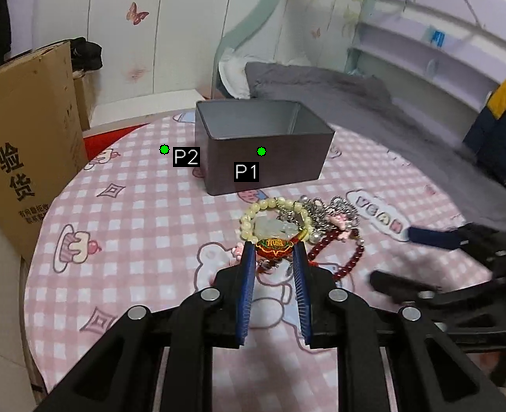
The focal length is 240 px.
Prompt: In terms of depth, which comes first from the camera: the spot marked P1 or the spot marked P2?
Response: The spot marked P1

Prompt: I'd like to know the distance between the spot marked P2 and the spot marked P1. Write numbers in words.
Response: Six inches

